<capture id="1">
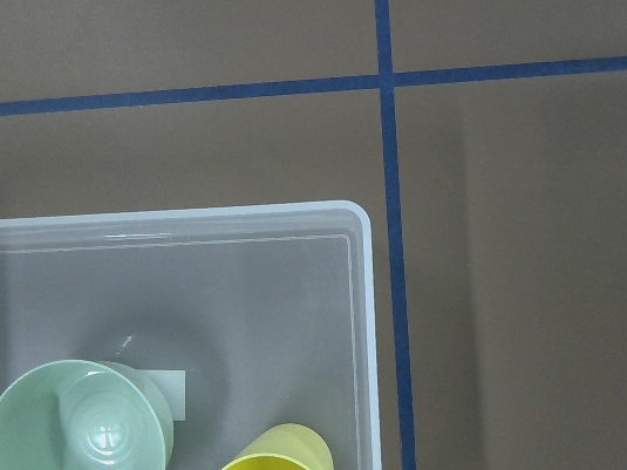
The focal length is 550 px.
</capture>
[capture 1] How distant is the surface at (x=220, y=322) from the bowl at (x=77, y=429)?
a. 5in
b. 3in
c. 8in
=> a
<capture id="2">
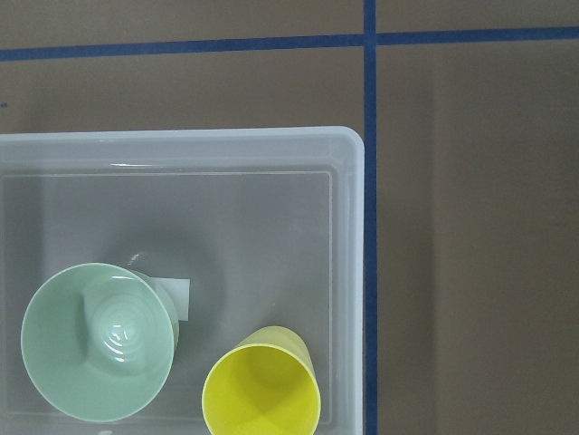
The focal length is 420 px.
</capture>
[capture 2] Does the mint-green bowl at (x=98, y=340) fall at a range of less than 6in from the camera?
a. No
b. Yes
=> a
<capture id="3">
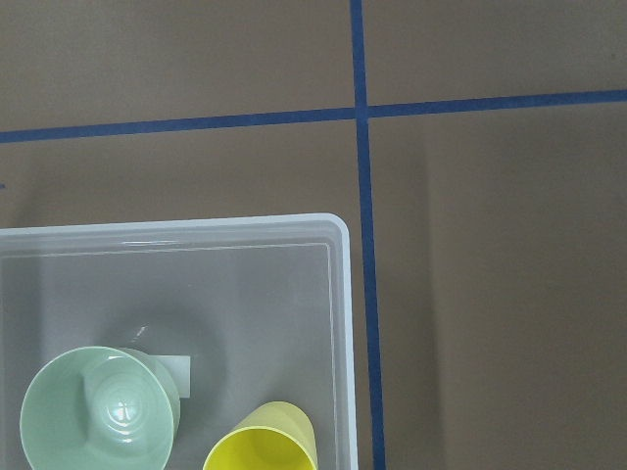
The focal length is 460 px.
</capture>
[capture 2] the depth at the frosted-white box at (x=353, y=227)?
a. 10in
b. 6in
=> a
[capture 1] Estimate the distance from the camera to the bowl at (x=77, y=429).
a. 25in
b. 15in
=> b
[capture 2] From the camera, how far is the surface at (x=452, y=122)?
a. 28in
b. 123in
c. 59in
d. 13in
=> d
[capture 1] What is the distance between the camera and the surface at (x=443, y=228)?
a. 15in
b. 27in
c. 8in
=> a
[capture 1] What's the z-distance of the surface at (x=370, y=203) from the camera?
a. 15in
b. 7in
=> a
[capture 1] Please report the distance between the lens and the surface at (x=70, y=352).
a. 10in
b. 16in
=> b
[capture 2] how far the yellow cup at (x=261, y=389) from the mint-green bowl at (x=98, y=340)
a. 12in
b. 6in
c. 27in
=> b
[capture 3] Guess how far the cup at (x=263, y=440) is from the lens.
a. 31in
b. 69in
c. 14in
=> c
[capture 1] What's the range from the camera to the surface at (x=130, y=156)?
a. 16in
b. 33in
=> a
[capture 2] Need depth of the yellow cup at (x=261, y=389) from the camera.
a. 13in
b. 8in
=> a
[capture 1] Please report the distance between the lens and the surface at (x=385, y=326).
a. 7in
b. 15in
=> b
